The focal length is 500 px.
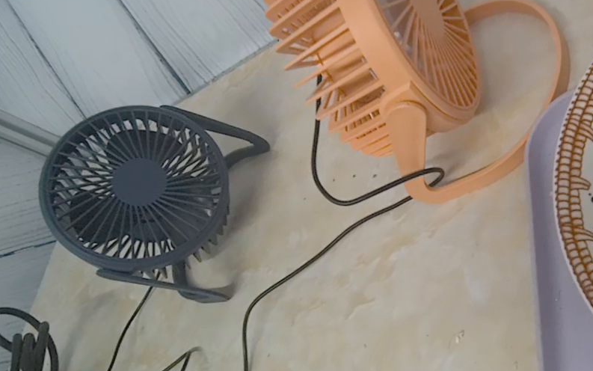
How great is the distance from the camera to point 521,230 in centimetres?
25.9

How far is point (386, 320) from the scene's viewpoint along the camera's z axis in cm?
31.3

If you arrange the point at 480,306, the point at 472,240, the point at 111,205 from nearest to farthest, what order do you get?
the point at 480,306 < the point at 472,240 < the point at 111,205

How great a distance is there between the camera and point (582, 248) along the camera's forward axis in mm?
192

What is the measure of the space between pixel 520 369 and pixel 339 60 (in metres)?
0.170

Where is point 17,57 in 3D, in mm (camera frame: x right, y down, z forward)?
(-306, -140, 730)

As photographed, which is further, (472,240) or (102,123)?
(102,123)

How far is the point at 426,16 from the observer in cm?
26.9

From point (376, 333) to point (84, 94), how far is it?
0.576 m

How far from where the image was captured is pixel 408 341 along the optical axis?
294 mm

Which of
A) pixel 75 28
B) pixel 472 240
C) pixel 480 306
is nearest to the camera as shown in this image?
pixel 480 306

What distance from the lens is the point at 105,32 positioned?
658 millimetres

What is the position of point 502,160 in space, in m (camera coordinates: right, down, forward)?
(0.120, -0.013, 0.276)

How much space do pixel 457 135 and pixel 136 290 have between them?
39.4cm

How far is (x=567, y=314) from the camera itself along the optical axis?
0.218m

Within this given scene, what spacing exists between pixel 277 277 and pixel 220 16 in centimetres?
30.4

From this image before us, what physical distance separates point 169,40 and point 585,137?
0.525 metres

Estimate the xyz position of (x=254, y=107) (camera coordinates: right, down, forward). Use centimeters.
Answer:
(-3.4, -7.2, 54.2)

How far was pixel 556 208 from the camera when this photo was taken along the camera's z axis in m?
0.202

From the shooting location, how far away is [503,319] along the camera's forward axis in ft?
0.817

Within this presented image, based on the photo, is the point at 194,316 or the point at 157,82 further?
the point at 157,82

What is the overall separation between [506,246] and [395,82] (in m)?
0.107

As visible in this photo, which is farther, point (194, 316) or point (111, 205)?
point (194, 316)
